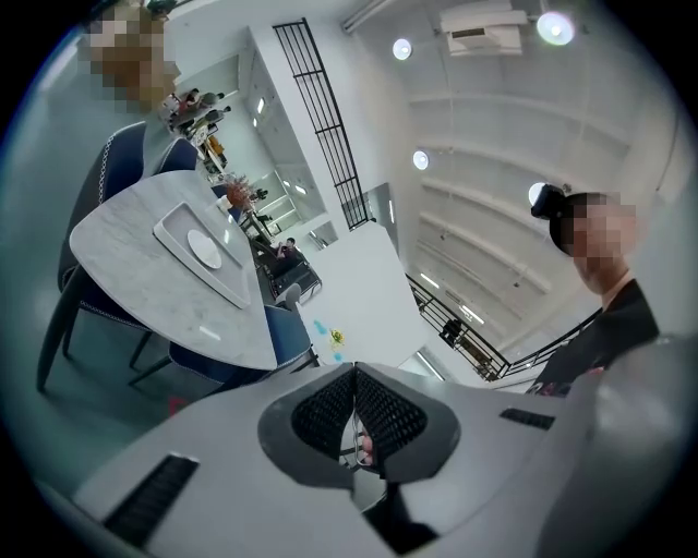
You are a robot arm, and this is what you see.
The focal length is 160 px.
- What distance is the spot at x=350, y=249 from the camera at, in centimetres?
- Looks like 458.4 cm.
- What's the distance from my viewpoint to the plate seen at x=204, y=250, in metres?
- I'd estimate 0.454 m.
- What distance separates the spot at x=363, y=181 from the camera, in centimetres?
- Somewhere near 448.4 cm.
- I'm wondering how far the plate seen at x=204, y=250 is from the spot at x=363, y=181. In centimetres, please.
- Around 503.4 cm, point to point.
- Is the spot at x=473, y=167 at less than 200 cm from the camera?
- no
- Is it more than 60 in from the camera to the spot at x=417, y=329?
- yes
